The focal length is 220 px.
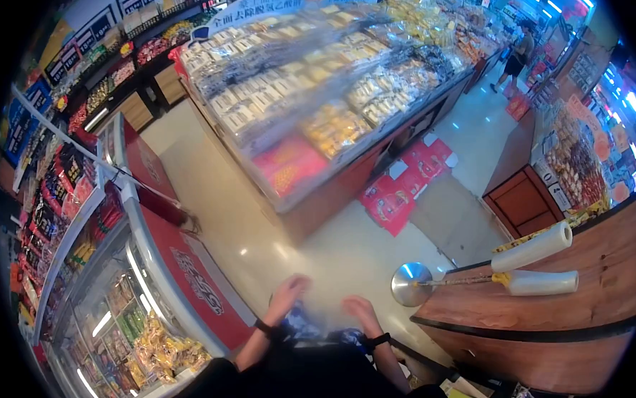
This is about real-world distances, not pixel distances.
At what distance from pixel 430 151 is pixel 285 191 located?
5.433 ft

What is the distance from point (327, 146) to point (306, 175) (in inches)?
5.69

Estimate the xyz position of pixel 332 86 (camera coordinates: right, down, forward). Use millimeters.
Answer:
(60, -493, 872)

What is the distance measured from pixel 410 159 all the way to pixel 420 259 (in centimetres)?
89.3

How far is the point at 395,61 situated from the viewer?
1.037 m

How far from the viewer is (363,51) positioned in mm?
927

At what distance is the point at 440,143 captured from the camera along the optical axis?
6.378 feet

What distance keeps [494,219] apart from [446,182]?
2.068 ft

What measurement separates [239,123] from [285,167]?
264mm

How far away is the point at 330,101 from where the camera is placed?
900 mm

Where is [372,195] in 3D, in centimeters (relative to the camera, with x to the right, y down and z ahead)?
(43.2, -2.4, 170.4)

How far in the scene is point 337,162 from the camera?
94.7cm

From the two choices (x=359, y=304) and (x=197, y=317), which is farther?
(x=197, y=317)

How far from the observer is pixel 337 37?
91.2 centimetres

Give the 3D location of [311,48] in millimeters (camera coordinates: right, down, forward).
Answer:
(-38, -703, 853)

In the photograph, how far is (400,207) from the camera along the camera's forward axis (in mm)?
1678

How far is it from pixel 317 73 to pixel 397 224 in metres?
1.279

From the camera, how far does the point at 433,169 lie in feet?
5.833

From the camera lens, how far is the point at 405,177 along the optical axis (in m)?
1.769
